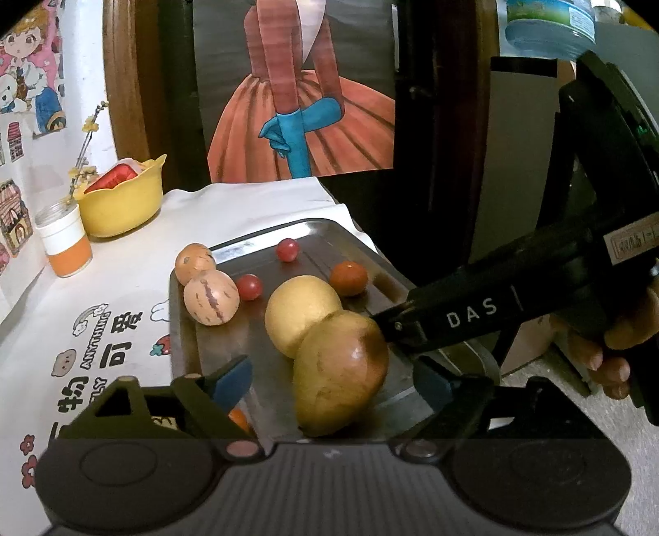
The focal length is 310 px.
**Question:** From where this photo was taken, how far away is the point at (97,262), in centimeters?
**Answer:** 37.7 centimeters

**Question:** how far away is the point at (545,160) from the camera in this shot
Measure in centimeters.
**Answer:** 51.9 centimeters

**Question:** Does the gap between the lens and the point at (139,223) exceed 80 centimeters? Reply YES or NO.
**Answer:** NO

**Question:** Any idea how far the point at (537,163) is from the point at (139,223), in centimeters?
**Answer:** 83.5 centimeters

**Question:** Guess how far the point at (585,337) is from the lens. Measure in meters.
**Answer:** 0.115 meters

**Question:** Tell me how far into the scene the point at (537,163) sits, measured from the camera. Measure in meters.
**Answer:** 0.546 meters

